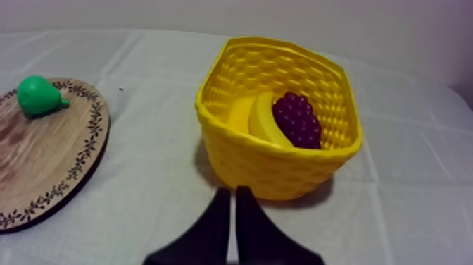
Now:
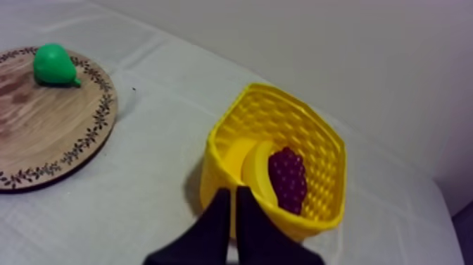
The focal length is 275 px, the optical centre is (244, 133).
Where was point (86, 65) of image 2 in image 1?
[70, 85]
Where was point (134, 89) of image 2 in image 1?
[121, 89]
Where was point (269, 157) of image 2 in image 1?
[272, 106]
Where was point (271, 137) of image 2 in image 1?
[269, 87]
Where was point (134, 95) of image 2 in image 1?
[122, 95]
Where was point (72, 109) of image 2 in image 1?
[66, 129]
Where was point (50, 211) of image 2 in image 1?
[69, 230]
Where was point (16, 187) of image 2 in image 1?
[31, 218]
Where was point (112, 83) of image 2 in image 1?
[98, 91]
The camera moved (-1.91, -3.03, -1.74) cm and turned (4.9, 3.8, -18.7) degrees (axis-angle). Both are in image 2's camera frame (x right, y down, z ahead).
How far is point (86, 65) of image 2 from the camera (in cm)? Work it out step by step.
Match in image 1: (70, 85)
Lens distortion: too large to triangulate
Depth by eye: about 41.0 cm
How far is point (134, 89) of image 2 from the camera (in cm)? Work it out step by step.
Match in image 1: (121, 89)
Lens distortion: too large to triangulate
Depth by eye: about 43.5 cm
